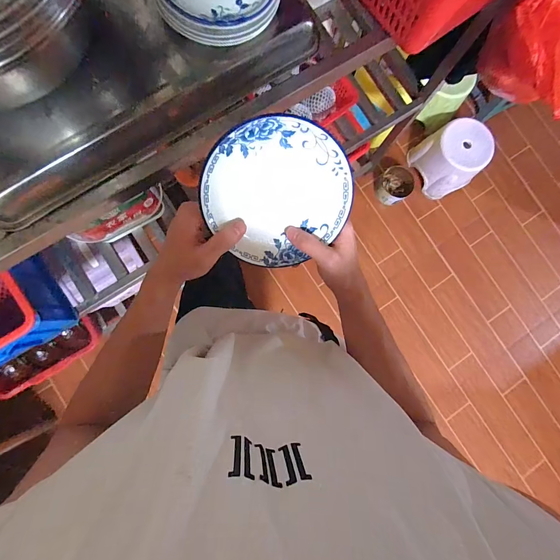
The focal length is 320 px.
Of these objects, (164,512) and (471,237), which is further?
(471,237)

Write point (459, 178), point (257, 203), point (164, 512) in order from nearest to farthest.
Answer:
point (164, 512)
point (257, 203)
point (459, 178)

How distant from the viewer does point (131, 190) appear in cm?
50.4

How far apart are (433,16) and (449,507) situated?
1.890 feet

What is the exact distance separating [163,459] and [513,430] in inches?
67.88

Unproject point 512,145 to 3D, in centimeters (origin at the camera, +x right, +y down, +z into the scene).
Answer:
(112.1, -65.1, 154.5)

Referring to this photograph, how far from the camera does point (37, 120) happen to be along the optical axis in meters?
0.431

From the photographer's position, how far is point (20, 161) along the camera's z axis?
1.432ft

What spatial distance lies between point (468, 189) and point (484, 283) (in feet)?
1.442

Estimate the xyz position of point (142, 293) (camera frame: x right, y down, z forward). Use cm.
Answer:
(-16.3, 1.6, 38.1)

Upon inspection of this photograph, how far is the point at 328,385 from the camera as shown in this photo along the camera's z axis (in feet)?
1.125

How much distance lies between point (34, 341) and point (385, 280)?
130.9 cm

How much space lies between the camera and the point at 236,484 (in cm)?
20.1

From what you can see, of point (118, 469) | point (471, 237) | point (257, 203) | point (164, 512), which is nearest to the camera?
point (164, 512)

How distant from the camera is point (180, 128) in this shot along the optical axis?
0.492 meters

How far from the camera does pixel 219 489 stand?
194 mm

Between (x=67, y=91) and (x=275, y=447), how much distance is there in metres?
0.510

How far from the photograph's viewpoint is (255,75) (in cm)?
50.0

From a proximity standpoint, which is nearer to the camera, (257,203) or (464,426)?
(257,203)

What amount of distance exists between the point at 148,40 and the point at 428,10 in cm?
38.5

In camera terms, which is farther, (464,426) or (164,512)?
(464,426)

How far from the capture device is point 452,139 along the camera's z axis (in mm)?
1308

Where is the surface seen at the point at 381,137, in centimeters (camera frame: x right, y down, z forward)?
(41.9, -58.9, 132.6)
